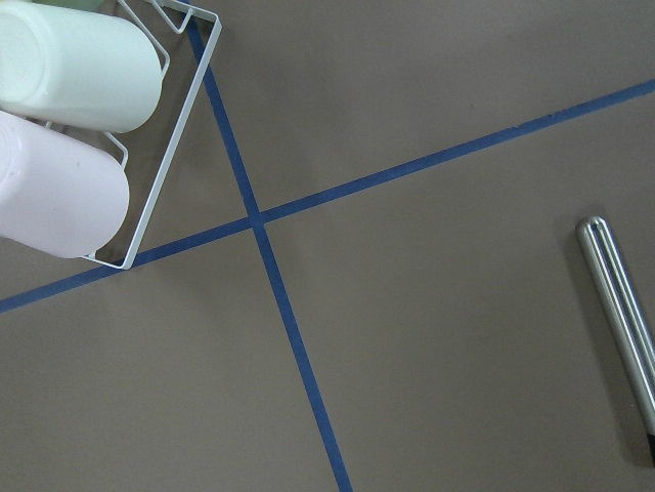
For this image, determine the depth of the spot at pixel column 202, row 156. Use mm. 398 millimeters
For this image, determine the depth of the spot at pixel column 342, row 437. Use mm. 377 millimeters
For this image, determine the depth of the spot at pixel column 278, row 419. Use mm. 377 millimeters
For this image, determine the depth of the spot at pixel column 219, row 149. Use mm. 399 millimeters
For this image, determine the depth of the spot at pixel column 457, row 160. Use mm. 400 millimeters
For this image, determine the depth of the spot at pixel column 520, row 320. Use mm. 387 millimeters
